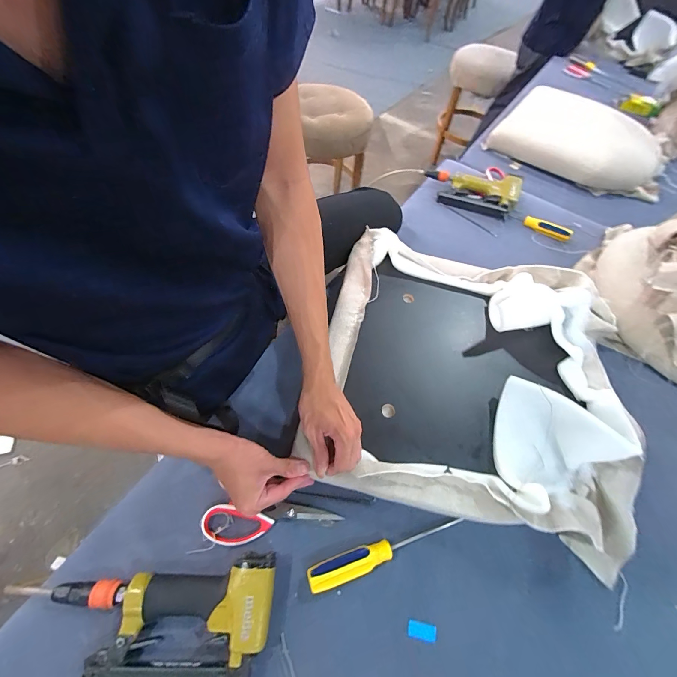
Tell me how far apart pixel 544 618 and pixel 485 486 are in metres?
0.186

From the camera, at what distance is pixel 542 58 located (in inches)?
61.13

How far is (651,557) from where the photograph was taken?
47.5 cm

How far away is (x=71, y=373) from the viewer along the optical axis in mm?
309

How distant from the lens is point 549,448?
1.553 ft

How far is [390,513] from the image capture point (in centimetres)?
47.4

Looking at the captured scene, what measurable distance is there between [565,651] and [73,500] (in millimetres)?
1361

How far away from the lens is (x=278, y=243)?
15.21 inches

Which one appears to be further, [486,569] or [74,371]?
[486,569]

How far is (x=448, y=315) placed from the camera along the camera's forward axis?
600 mm

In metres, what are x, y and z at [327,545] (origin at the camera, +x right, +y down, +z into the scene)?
(-0.016, 0.287, 0.450)

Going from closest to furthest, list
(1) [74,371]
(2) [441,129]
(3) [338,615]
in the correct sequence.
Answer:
(1) [74,371] → (3) [338,615] → (2) [441,129]

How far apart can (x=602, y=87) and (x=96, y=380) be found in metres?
2.069

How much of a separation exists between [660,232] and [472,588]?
815mm

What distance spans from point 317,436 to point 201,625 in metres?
0.270

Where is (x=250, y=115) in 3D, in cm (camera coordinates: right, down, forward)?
(-7.0, -17.7, 26.3)

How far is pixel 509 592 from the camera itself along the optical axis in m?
0.440

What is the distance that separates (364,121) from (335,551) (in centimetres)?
162.2

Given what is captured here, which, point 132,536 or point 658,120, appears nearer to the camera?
point 132,536

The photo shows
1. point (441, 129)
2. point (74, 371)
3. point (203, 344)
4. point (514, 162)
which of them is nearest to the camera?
point (74, 371)

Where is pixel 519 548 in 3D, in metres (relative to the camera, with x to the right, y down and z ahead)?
(0.262, 0.305, 0.469)

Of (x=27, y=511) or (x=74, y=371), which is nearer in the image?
(x=74, y=371)
